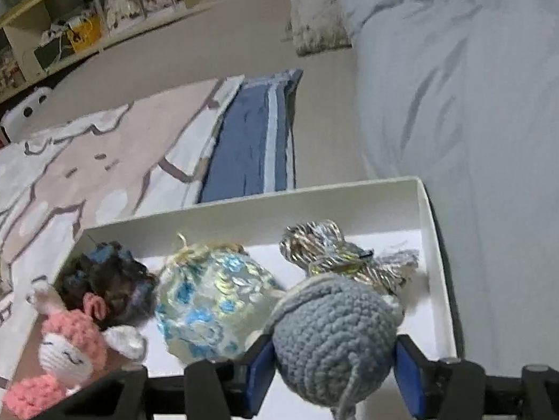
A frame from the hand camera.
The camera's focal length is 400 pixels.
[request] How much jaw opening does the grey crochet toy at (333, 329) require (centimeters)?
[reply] around 4.3 centimeters
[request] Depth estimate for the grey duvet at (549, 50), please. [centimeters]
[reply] around 20.3 centimeters
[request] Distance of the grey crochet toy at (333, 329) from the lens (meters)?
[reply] around 0.117 meters
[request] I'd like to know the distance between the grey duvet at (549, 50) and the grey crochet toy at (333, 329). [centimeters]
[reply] around 21.9 centimeters
